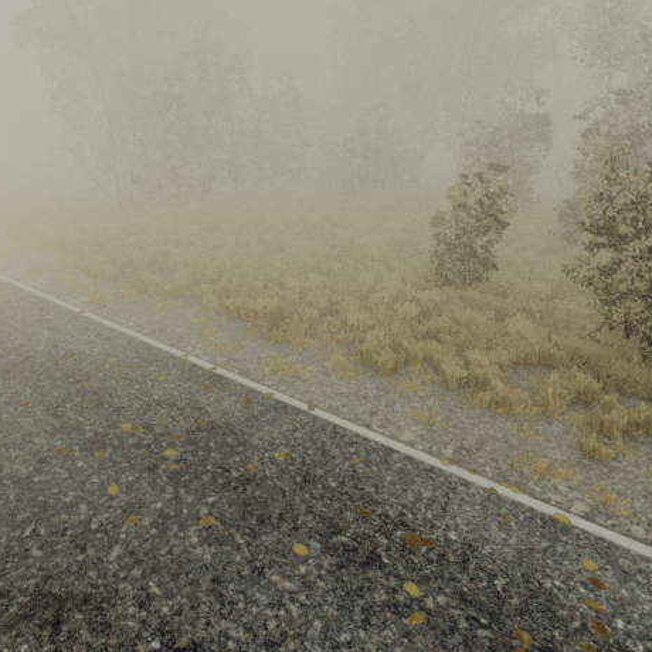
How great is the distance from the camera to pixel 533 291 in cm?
1125

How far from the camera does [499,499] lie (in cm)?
527

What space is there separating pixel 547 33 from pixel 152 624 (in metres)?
32.2

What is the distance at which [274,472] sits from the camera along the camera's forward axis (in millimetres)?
5249

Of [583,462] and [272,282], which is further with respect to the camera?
[272,282]

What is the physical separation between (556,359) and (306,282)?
5.43 meters

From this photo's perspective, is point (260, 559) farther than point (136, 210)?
No

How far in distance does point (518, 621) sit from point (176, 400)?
460 cm

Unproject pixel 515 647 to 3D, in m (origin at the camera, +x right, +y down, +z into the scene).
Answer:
(1.42, 2.45, 3.78)

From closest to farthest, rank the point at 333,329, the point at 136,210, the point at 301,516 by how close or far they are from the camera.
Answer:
1. the point at 301,516
2. the point at 333,329
3. the point at 136,210

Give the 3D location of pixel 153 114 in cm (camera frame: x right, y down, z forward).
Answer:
(-712, -874, 1763)

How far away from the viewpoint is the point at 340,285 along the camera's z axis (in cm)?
1056

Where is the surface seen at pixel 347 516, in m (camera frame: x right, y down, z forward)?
(0.20, 1.93, 4.78)

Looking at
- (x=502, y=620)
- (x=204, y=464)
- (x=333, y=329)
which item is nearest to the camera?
(x=502, y=620)

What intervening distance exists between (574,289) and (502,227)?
3680 millimetres

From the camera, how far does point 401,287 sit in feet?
34.7

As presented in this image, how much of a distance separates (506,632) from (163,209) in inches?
705

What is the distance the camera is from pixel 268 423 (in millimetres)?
6115

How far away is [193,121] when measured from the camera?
19542 millimetres

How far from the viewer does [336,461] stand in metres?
5.54

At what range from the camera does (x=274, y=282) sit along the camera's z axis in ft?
38.2

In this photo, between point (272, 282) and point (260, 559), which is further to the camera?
point (272, 282)

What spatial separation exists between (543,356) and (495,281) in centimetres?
323
